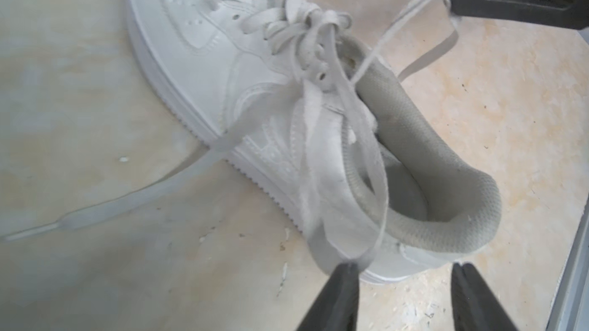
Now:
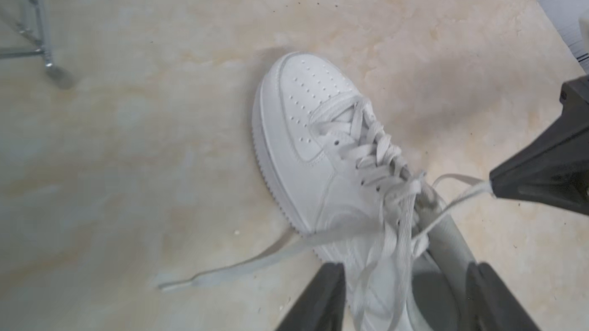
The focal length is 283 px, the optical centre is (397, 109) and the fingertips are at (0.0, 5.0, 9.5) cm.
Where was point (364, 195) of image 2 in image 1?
[277, 64]
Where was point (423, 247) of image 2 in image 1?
[369, 126]
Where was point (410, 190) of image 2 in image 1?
[323, 20]
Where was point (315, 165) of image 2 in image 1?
[212, 50]
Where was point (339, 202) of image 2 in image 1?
[248, 84]
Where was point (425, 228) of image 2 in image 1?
[354, 74]
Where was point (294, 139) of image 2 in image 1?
[179, 24]
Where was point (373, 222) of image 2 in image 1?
[291, 87]
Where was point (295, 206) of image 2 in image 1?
[195, 108]
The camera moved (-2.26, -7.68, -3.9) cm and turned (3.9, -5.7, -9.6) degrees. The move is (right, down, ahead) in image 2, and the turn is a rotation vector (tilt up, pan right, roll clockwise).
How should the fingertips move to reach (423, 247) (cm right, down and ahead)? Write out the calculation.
Match in image 1: (369, 126)
Lens distortion: small
Corrected for the turn = (369, 126) rotated by (-3.9, 5.7, 9.6) degrees = (393, 143)
Shift in y = 143 - 247 = -104 px
Pixels from centre = 143 - 109 = 34 px
Depth = (focal length * move down - pixels from centre * move ahead) / shift = (283 * (-7.68) - 34 * (-3.9)) / (-104) = (-2173.44 - (-132.6)) / (-104) = -2040.84 / (-104) = 19.6 cm
Right of the camera ~ 1.8 cm
Down from the camera ~ 8.9 cm
Offset = (right, down, depth) - fingertips = (1.8, 8.9, 19.6) - (0.0, 5.0, 9.5) = (1.8, 3.9, 10.1) cm
If I closed now, would that point be between the fingertips? no
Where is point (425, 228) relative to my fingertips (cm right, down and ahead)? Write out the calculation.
Match in image 1: (354, 74)
Lens distortion: small, but non-square pixels can throw off triangulation
Depth by eye ~ 18.2 cm
Right of the camera ~ 1.8 cm
Down from the camera ~ 7.1 cm
Offset = (right, down, depth) - fingertips = (1.8, 7.1, 18.2) - (0.0, 5.0, 9.5) = (1.8, 2.1, 8.7) cm
If I closed now, would that point be between the fingertips? no
